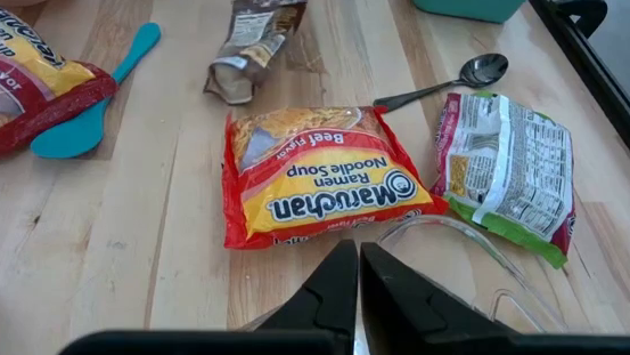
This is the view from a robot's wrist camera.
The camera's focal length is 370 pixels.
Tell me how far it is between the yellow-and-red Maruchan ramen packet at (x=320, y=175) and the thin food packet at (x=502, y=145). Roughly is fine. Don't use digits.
Fifteen centimetres

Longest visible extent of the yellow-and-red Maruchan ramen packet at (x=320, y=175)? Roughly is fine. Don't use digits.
Fourteen centimetres

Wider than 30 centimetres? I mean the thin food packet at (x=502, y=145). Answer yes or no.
No

